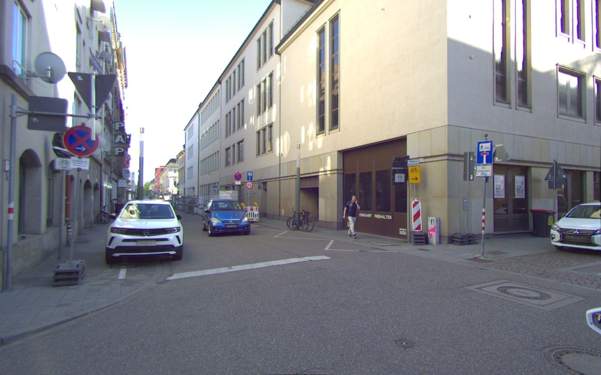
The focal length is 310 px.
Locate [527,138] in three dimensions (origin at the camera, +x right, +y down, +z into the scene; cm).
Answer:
(926, -203, 1272)

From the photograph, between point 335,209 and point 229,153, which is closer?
point 335,209

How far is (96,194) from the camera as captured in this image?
1884cm

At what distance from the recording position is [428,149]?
1128cm

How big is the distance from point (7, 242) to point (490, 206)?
46.0 ft

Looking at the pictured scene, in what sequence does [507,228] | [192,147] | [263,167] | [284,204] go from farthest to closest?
[192,147] > [263,167] > [284,204] > [507,228]

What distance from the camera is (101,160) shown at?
67.7ft

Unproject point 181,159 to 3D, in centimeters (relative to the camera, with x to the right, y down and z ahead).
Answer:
(-2894, -690, 7345)

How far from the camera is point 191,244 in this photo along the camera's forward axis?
1044 centimetres

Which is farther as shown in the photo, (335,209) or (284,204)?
(284,204)

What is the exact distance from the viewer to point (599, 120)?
15.2m

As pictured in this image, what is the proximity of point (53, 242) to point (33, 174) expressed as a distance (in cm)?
222

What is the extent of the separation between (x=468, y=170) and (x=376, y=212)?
4703 mm

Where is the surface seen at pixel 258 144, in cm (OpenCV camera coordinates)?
(-385, -380, 2670)

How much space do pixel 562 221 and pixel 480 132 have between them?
3814 mm

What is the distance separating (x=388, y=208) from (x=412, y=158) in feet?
9.44

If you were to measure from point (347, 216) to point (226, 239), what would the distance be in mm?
5119

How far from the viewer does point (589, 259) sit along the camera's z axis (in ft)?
25.8

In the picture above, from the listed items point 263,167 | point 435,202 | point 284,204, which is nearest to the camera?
point 435,202

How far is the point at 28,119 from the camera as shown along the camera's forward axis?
5.45m

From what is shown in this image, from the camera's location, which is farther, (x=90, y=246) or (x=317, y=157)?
(x=317, y=157)

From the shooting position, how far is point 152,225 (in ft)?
24.6

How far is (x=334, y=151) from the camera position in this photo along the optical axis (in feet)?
54.4
